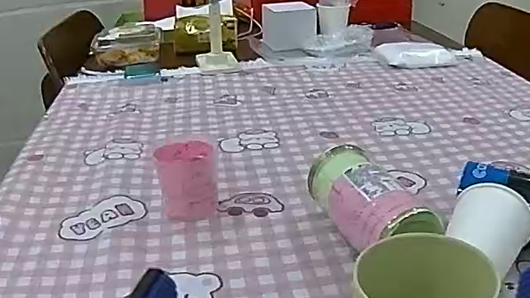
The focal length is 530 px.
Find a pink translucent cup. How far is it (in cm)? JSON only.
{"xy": [184, 165], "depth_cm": 46.9}
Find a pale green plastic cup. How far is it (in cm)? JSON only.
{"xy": [423, 289], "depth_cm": 31.6}
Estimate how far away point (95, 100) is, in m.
0.791
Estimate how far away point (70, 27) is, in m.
1.026
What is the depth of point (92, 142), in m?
0.652
